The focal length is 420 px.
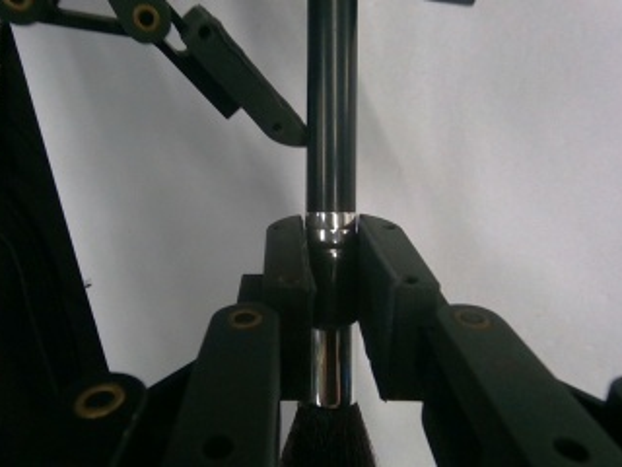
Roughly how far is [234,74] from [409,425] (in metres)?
0.140

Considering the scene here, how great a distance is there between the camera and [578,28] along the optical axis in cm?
16.7

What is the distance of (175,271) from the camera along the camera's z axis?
174 mm

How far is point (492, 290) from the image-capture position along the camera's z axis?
0.539ft

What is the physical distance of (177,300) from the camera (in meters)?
0.173

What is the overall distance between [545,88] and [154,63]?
16.0cm

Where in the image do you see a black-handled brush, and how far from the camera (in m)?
(331, 117), 0.089 m

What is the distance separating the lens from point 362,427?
94mm

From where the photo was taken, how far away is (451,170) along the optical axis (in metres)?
0.168

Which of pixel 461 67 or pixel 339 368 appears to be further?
pixel 461 67

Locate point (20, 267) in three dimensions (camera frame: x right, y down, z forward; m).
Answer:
(-0.149, 0.017, 0.208)

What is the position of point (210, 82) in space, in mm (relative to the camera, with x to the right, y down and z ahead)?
(-25, -37, 103)

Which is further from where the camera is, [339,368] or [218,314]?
[339,368]

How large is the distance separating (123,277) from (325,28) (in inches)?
5.32

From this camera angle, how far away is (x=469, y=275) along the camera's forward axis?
16.5 cm

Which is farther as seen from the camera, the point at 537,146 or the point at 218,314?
the point at 537,146

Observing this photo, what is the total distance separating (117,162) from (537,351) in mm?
185

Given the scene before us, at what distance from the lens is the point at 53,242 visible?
218 millimetres
